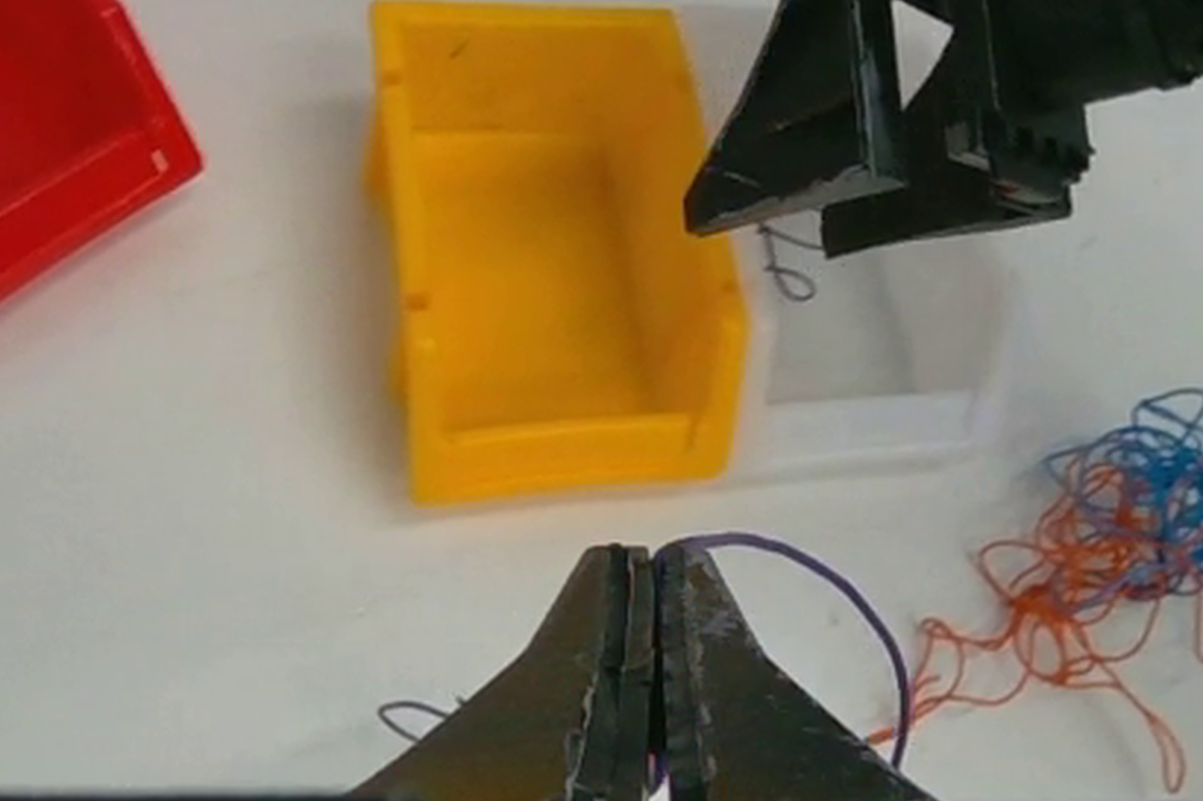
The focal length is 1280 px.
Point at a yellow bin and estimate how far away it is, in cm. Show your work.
Position in the image: (567, 303)
Opposite edges: (521, 5), (590, 484)
Size in pixels = √((590 - 521)² + (484 - 5)²) = 484 px
Real size ≈ 18.3 cm
Depth = focal length × real size / size in pixels = 1280 × 18.3 / 484 = 48.4 cm
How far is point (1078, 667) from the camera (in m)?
0.53
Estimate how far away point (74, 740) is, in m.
0.42
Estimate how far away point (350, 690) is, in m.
0.45
